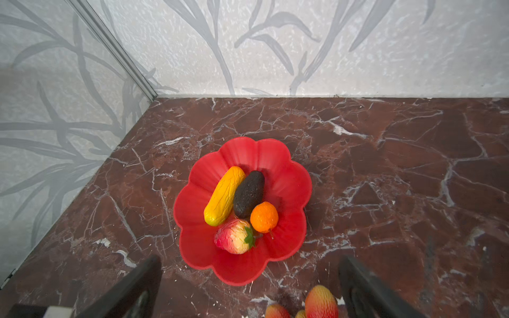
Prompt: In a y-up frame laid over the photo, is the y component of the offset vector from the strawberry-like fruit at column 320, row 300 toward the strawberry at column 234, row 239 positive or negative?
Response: positive

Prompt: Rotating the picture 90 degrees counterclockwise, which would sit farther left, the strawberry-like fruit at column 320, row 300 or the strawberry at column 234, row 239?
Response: the strawberry

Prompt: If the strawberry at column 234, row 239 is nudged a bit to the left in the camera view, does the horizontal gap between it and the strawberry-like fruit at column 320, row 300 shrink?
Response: no

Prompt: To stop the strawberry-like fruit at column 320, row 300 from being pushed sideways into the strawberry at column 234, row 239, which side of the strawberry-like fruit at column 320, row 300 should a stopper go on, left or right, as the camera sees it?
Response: left

